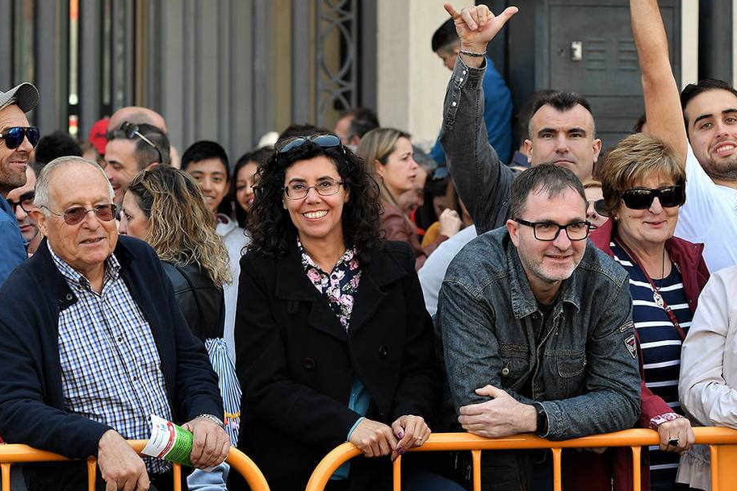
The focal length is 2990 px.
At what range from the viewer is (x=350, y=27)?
75.7 feet

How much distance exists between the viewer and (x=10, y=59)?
2130 centimetres

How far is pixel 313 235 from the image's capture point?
33.9 feet

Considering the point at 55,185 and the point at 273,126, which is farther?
the point at 273,126

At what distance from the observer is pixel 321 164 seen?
1040 cm

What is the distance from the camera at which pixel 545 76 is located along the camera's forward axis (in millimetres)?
16140

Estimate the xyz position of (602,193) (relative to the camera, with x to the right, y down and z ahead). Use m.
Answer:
(0.88, -0.20, 11.29)

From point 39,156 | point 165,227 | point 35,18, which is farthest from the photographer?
point 35,18

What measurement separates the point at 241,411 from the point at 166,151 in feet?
19.2

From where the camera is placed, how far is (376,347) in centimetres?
1010

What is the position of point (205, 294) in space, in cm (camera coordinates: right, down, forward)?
(-66, 20, 1202)

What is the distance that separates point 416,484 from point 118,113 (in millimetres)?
8567

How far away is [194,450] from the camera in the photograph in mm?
9399

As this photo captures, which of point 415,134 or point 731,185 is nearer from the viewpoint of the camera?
point 731,185

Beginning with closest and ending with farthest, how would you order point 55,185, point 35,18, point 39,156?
point 55,185, point 39,156, point 35,18

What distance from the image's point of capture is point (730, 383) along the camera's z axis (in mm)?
10314

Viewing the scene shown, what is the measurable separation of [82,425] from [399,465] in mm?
1142

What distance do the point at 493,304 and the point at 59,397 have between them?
1.49 m

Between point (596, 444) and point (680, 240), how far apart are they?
4.63ft

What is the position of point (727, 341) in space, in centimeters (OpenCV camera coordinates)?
(123, 33, 1029)

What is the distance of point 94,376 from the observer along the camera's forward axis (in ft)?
31.6

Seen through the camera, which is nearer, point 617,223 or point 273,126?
point 617,223

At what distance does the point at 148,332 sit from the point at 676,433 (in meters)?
1.79
